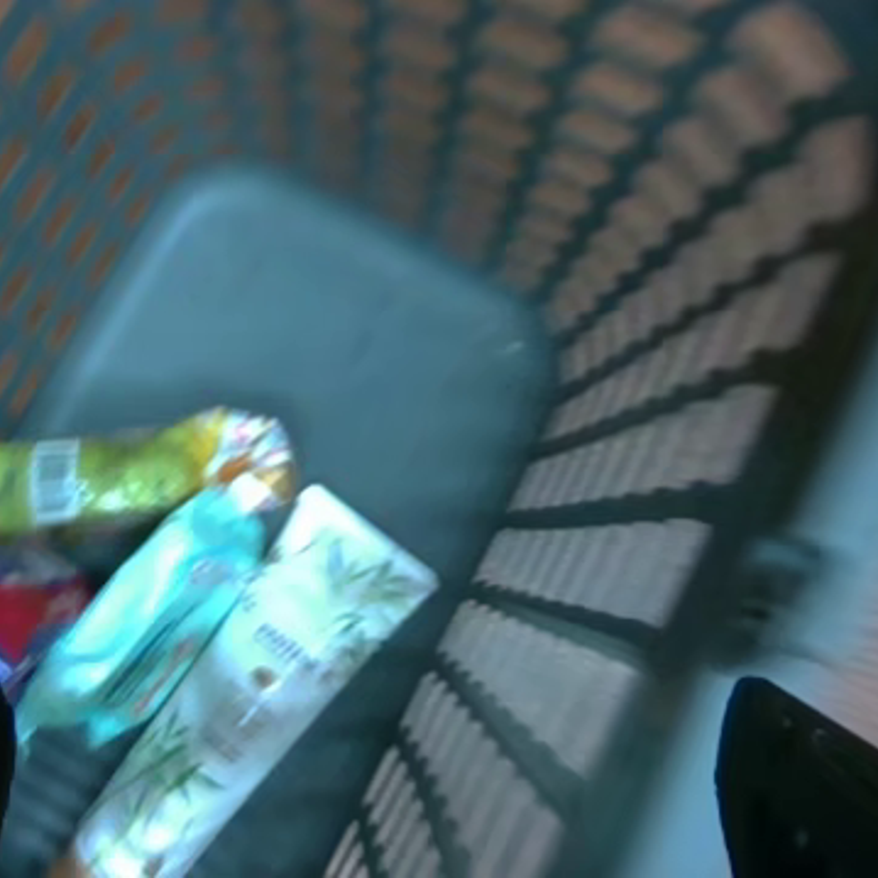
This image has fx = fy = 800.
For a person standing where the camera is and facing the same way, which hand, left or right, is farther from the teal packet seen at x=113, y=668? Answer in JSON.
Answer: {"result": "right"}
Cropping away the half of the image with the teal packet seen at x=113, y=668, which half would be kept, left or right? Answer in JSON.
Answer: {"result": "right"}
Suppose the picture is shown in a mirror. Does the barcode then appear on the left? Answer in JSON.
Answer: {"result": "no"}
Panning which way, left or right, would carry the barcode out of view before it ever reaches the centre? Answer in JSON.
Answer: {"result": "right"}
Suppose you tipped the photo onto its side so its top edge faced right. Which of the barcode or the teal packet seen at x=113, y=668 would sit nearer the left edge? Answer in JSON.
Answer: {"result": "the teal packet"}
